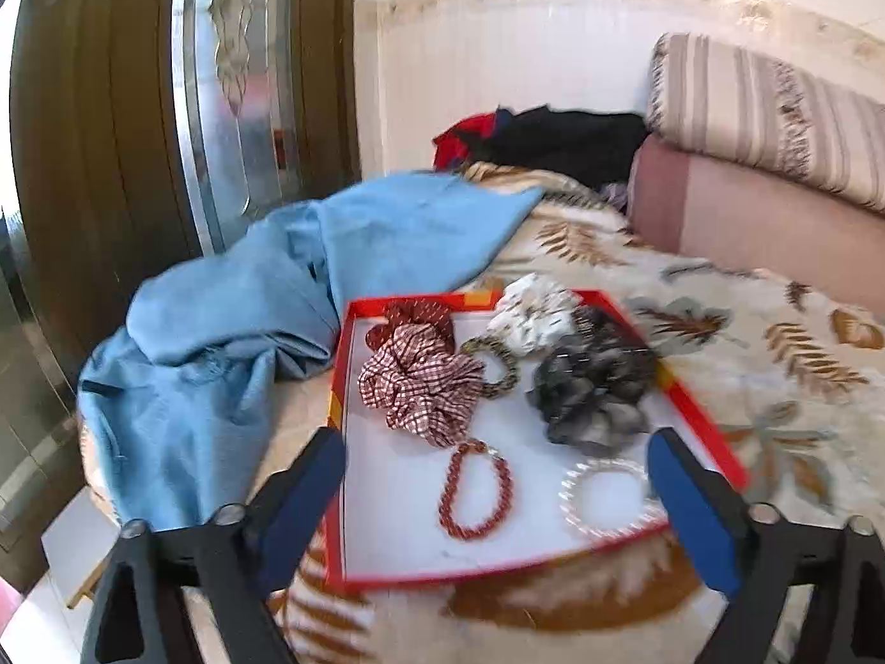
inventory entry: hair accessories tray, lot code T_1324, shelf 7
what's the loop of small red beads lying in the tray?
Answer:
it's a red beaded bracelet.
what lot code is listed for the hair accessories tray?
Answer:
T_1324
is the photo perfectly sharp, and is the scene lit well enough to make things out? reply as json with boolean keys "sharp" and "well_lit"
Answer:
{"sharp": false, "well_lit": true}
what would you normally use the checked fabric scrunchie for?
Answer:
tying up hair
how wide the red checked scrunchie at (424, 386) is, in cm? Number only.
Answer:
8.3
